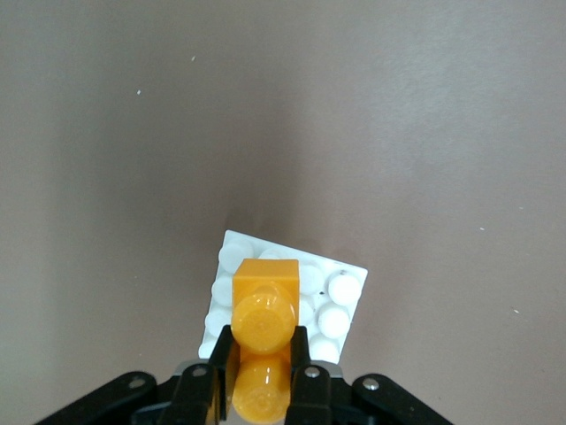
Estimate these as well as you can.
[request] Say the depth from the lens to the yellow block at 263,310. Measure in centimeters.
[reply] 14 cm
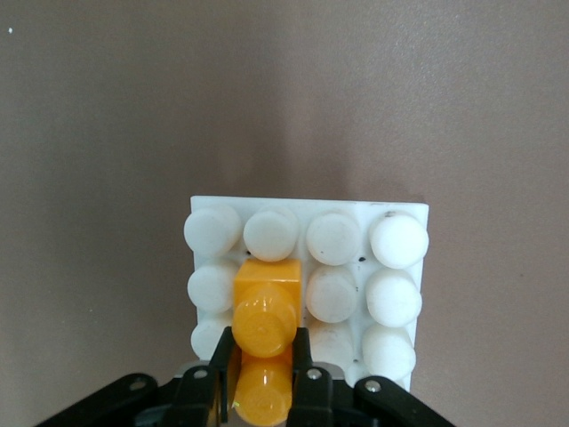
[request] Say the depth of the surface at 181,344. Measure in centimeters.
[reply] 22 cm
